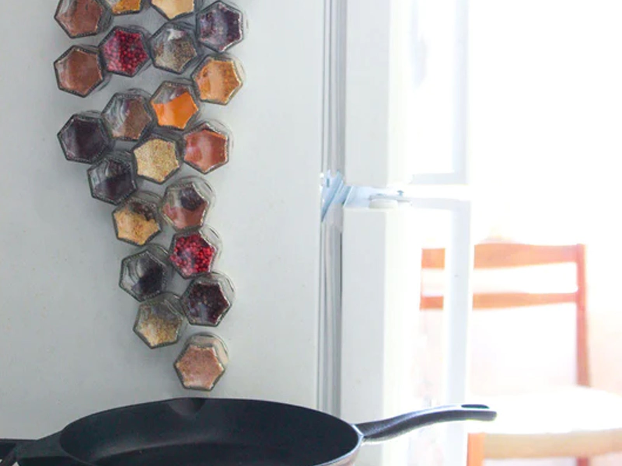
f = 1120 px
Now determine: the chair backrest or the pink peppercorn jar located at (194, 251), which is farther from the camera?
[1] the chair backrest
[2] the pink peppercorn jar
1
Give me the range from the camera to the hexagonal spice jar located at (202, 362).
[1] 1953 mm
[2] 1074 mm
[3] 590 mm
2
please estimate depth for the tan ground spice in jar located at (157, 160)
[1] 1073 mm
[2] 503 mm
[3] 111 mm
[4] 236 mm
1
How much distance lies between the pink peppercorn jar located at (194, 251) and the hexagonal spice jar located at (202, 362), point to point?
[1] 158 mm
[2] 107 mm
2
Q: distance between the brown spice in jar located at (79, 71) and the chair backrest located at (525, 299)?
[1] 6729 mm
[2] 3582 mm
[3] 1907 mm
3
